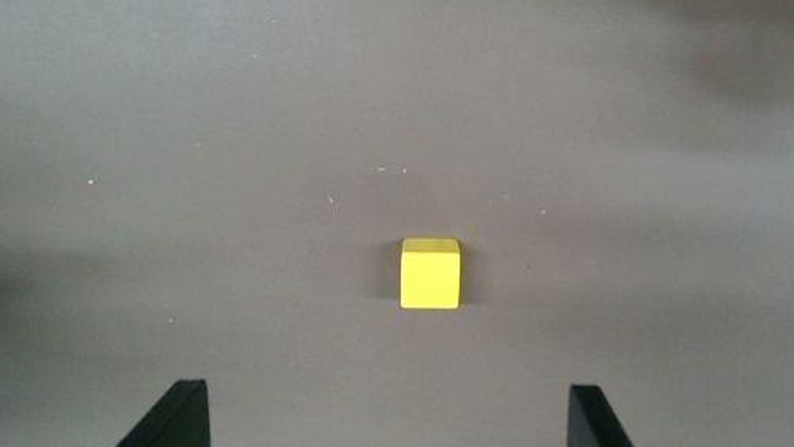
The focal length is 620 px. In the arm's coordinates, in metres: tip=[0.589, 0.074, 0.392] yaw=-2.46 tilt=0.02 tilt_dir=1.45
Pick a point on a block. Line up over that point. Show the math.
Block: pixel (431, 273)
Where the gripper would land: (424, 186)
Gap right in the picture ≈ 0.006 m
Gap up in the picture ≈ -0.067 m
Picture right, in the arm's axes = (cos(yaw), sin(yaw)) = (cos(-2.46), sin(-2.46)) = (-0.777, -0.630)
Picture up, in the arm's axes = (-sin(yaw), cos(yaw)) = (0.630, -0.777)
Move = gap right × picture right + gap up × picture up = 0.006 × (-0.777, -0.630) + (-0.067) × (0.630, -0.777) = (-0.047, 0.048) m
Target = tip + move = (0.589, 0.074) + (-0.047, 0.048) = (0.542, 0.122) m
Length of the move = √((-0.047)² + 0.048²) = 0.067 m
Lined up before moving (within 0.02 m)? 0.067 ≥ 0.02, so no
